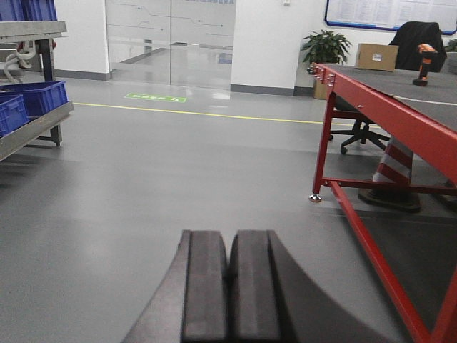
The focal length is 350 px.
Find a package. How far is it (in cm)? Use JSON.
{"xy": [373, 56], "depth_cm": 217.1}
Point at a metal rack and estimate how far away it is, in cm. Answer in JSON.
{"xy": [13, 31], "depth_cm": 177.7}
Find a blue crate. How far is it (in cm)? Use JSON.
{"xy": [13, 112], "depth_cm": 191.7}
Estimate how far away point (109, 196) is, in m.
2.027
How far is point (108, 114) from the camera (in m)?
3.582
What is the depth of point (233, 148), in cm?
292.9
